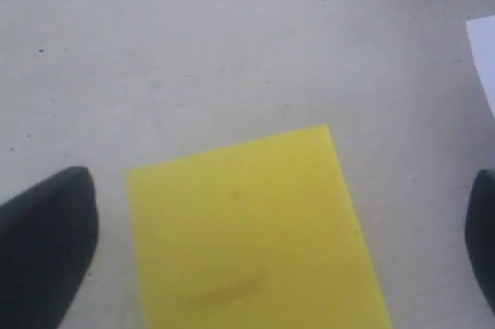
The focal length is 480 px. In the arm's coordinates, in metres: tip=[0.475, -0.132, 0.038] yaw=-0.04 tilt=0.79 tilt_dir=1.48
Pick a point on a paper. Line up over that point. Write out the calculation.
Paper: at (253, 263)
Going straight down, the gripper lands at: (282, 221)
Offset right in the picture ~ -0.008 m
Offset up in the picture ~ -0.011 m
Picture right, in the arm's axes = (cos(yaw), sin(yaw)) = (cos(-0.04), sin(-0.04)) = (0.999, -0.040)
Picture up, in the arm's axes = (-sin(yaw), cos(yaw)) = (0.040, 0.999)
Move = offset right * picture right + offset up * picture up = -0.008 * (0.999, -0.040) + (-0.011) * (0.040, 0.999) = (-0.008, -0.011) m
Goal = tip + move = (0.475, -0.132) + (-0.008, -0.011) = (0.467, -0.143) m
Distance to move = sqrt((-0.008)**2 + (-0.011)**2) = 0.014 m
Lined up before moving (within 0.02 m)? 0.014 < 0.02, so yes
